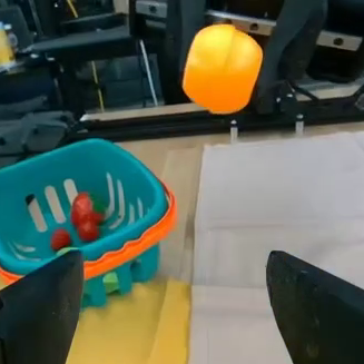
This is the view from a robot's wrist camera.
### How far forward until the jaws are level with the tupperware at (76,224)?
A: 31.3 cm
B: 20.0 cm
A

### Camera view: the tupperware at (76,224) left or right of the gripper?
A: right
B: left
B

